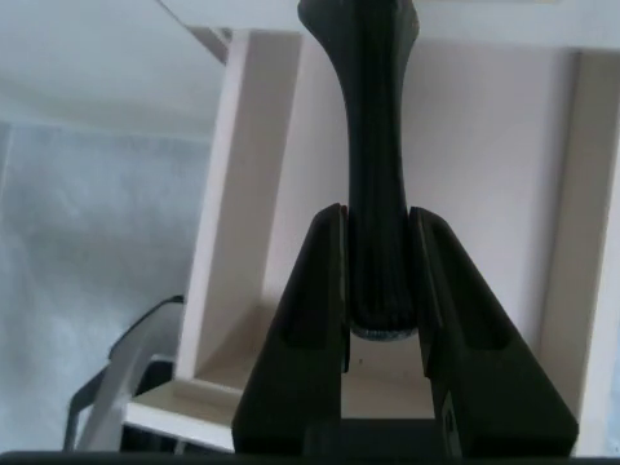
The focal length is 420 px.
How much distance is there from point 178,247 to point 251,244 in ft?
2.027

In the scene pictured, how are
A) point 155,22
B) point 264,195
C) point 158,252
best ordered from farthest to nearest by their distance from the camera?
point 158,252 > point 264,195 > point 155,22

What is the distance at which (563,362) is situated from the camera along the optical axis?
0.380 metres

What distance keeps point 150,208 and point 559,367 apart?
94.7 centimetres

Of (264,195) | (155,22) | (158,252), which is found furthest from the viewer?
(158,252)

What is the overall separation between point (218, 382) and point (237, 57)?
300 millimetres

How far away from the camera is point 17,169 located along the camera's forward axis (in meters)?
1.169

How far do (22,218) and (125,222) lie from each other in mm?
305

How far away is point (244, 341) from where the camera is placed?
0.490m

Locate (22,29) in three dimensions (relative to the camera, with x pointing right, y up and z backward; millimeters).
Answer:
(-264, 188, -413)

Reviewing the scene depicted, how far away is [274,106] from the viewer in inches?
18.62

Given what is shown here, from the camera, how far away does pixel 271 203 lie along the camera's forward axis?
1.681ft

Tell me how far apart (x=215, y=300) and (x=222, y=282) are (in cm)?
2.1

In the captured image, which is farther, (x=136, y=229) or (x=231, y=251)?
(x=136, y=229)

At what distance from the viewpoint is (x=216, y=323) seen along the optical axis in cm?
42.4

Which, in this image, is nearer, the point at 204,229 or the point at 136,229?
the point at 204,229

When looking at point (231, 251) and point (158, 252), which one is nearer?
point (231, 251)

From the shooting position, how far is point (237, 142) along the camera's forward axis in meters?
0.411

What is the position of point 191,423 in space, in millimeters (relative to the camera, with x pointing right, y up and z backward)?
(-100, -162, -369)

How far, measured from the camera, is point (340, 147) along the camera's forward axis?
509 millimetres

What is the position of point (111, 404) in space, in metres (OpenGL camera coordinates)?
(-0.336, -0.294, -0.751)

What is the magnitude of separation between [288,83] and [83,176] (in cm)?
84.4

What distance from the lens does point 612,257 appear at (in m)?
0.334
